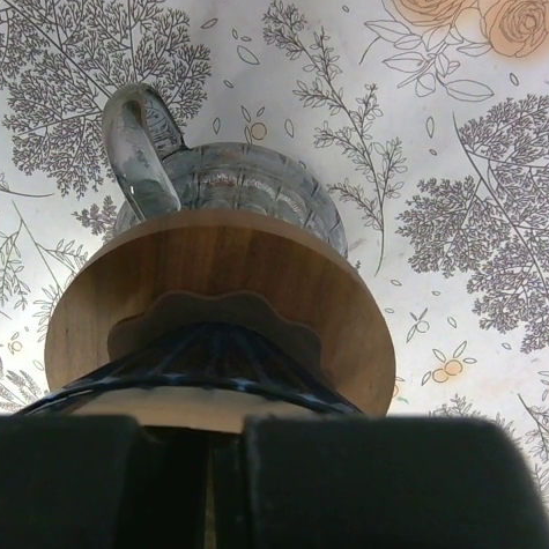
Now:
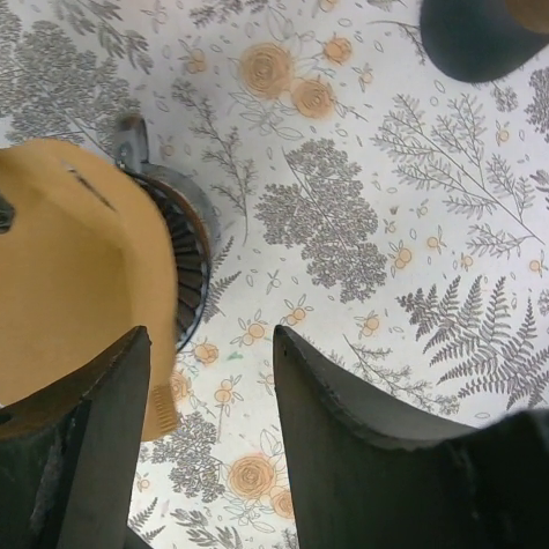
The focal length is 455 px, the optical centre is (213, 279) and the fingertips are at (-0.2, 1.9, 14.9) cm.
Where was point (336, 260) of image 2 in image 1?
[524, 293]
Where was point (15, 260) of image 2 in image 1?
out of view
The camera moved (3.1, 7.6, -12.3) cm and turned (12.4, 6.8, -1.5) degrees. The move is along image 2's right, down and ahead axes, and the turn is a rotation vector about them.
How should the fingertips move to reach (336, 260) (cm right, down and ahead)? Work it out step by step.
Match in image 1: (524, 293)
Lens distortion: small
With the camera's turn undone = (524, 293) rotated by (-12.4, -6.8, 1.5) degrees = (457, 397)
Parallax in y = 397 - 260 = 137 px
Pixels from centre = 397 - 279 = 118 px
Depth = (focal length × move down - pixels from centre × move ahead) / parallax = (455 × 7.6 - 118 × (-12.3)) / 137 = (3458 - (-1451.4)) / 137 = 4909.4 / 137 = 35.8 cm
Right of the camera = (x - centre x) × depth / focal length = (336 - 213) × 35.8 / 455 = 9.7 cm
Down from the camera = (y - centre y) × depth / focal length = (260 - 279) × 35.8 / 455 = -1.5 cm
From the fingertips = (right, down, depth) - fingertips = (9.7, -1.5, 35.8) - (-0.2, 1.9, 14.9) = (9.9, -3.4, 20.9) cm
Is that point where the fingertips would close? no
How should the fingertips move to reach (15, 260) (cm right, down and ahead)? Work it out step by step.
Match in image 1: out of view, so can't triangulate
Depth ≈ 17.8 cm
Right of the camera = (x - centre x) × depth / focal length = (15 - 213) × 17.8 / 455 = -7.7 cm
Down from the camera = (y - centre y) × depth / focal length = (260 - 279) × 17.8 / 455 = -0.7 cm
From the fingertips = (right, down, depth) - fingertips = (-7.7, -0.7, 17.8) - (-0.2, 1.9, 14.9) = (-7.5, -2.6, 2.9) cm
Is that point where the fingertips would close? no
